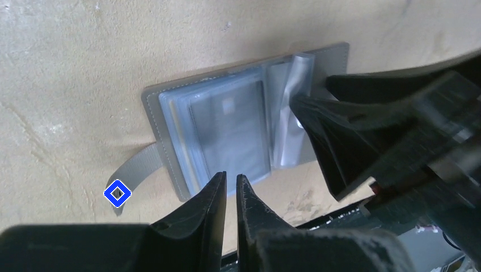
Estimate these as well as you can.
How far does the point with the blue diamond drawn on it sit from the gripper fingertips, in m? 0.090 m.
